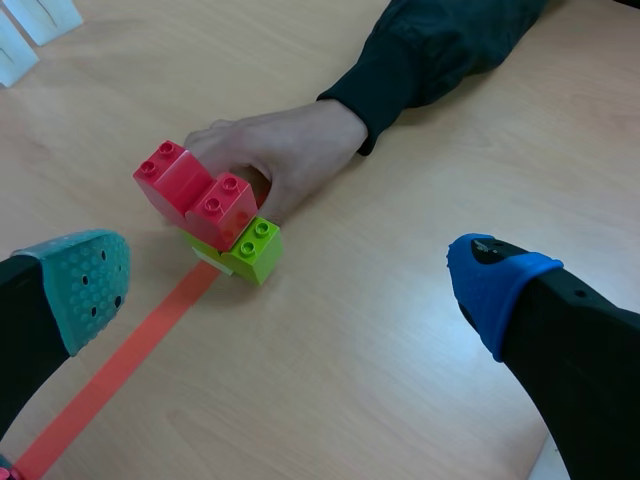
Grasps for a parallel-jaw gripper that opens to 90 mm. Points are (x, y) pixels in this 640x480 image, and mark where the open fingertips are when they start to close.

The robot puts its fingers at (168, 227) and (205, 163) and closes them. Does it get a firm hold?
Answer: Yes

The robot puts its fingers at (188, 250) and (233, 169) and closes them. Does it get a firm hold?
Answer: Yes

